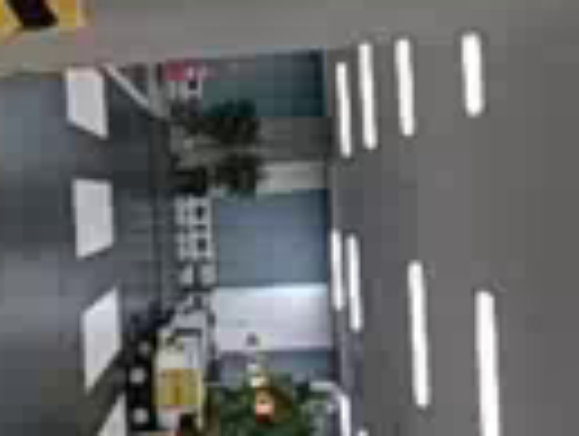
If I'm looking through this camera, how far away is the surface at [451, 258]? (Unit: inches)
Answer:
Approximately 298.1 in.
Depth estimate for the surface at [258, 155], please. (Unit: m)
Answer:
Approximately 12.637 m.
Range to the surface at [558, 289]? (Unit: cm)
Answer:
About 515.2 cm from the camera.
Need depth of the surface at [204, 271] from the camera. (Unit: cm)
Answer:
Close to 1262.7 cm.
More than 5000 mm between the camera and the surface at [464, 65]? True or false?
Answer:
true
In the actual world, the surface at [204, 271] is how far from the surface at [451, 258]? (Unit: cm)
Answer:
~557.1 cm
